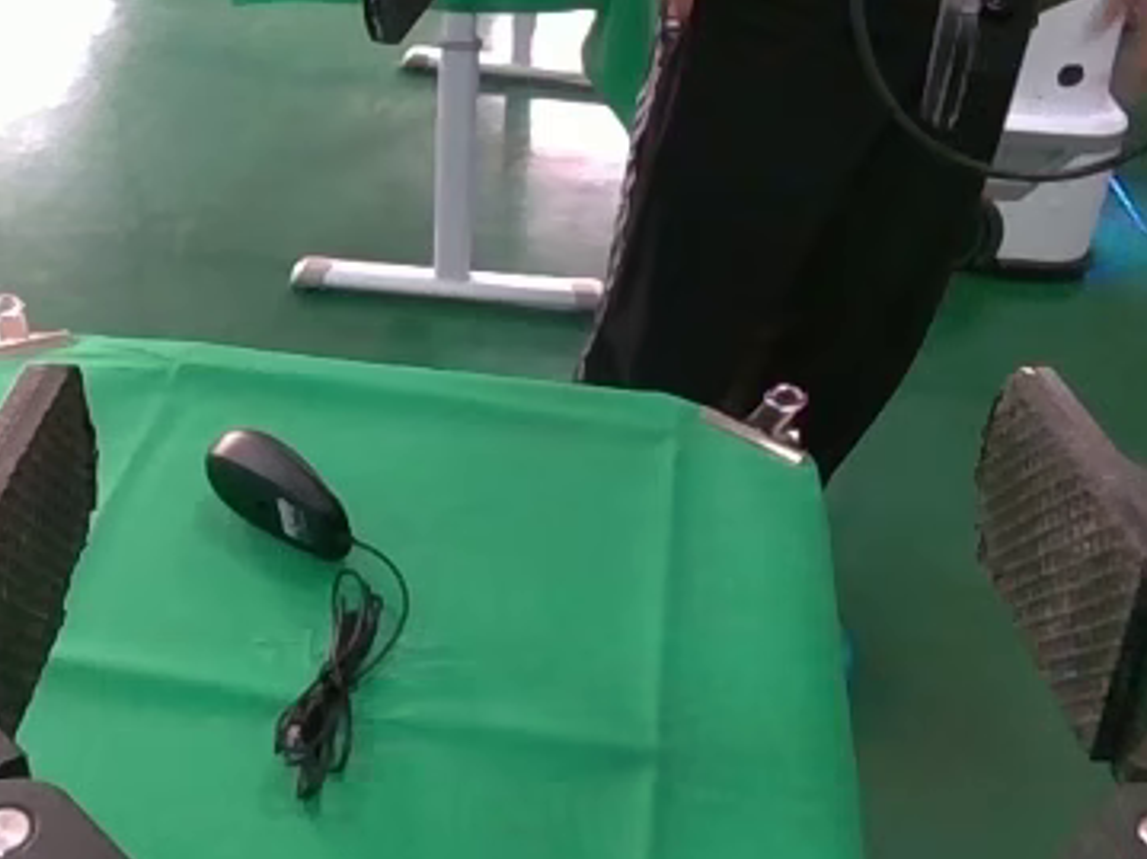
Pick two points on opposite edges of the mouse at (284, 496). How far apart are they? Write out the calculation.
True size ≈ 10.0 cm
Edges: (214, 443), (352, 547)
Size in the image = sqrt((352 - 214)^2 + (547 - 443)^2) = 173 px
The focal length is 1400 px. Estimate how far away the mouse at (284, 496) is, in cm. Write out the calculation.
Depth = focal length * true size / size in the image = 1400 * 10.0 / 173 = 80.9 cm
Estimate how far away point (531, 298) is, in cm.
228.8
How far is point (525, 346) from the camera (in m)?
2.203
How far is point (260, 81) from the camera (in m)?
2.996
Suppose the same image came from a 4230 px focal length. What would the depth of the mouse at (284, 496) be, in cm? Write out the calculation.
Depth = focal length * true size / size in the image = 4230 * 10.0 / 173 = 244.5 cm
